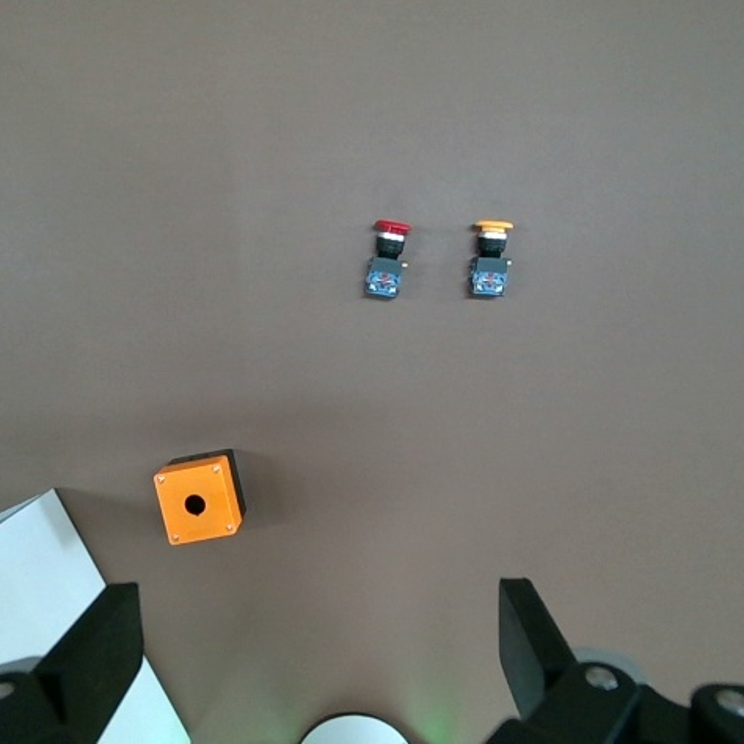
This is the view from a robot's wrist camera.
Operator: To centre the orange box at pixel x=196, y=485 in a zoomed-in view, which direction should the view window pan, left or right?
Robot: Left
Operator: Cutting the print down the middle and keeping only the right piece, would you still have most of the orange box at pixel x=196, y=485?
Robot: No
